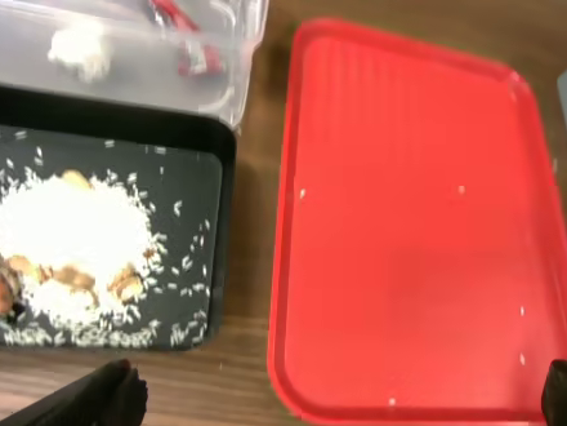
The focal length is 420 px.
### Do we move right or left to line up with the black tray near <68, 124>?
Left

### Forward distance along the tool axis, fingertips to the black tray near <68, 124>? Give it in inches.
10.2 in

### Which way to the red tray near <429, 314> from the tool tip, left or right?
Right

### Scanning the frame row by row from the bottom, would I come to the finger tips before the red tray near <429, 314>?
Yes

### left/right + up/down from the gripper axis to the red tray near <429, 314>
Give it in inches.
2.9 in to the right and 5.9 in down

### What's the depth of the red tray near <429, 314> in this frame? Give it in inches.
14.3 in

